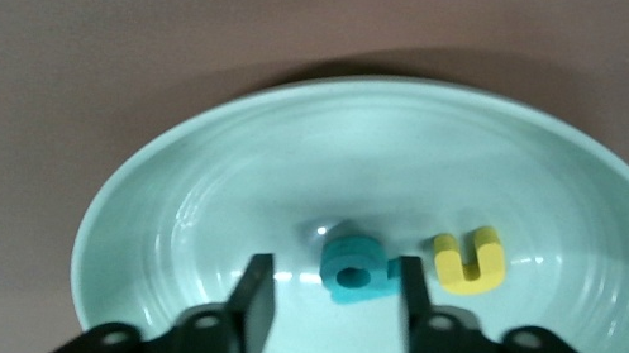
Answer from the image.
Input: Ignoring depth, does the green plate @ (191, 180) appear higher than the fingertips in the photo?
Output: yes
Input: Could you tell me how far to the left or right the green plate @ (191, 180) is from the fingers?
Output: 45 mm left
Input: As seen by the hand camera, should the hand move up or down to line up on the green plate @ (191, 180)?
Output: up
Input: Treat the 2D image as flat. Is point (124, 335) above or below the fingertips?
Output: below
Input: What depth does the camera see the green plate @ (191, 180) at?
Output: 152 mm
